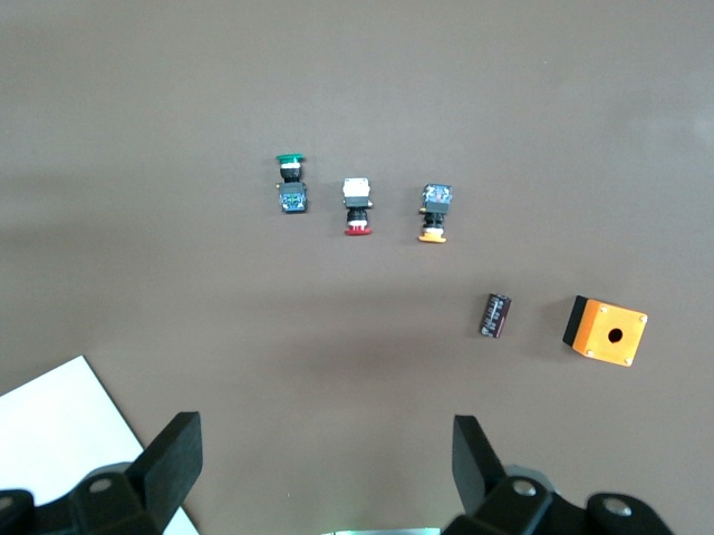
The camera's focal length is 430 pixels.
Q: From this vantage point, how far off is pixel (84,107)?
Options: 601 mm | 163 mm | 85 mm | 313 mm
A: 601 mm
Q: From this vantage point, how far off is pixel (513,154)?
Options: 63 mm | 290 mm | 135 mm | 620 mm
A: 620 mm
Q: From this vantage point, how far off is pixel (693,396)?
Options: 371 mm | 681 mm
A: 681 mm
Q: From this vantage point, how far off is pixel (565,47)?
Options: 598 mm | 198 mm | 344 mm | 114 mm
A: 598 mm
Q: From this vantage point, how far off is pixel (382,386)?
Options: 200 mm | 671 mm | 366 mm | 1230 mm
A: 671 mm
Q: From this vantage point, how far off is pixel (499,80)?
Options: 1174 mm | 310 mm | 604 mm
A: 604 mm
